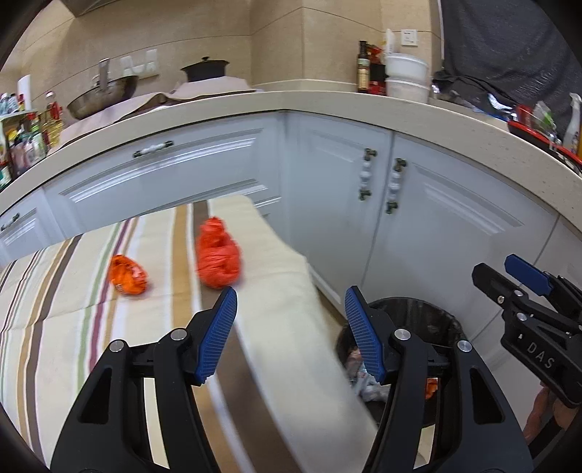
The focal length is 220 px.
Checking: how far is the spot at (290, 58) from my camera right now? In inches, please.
About 26.2 inches.

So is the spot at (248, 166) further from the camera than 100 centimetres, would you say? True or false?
False.

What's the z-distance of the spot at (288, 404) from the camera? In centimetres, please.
About 12.7 centimetres.

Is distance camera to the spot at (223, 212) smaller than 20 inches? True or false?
True.

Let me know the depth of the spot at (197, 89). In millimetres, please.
About 566 millimetres.

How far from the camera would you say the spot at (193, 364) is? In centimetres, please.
About 6.3 centimetres.

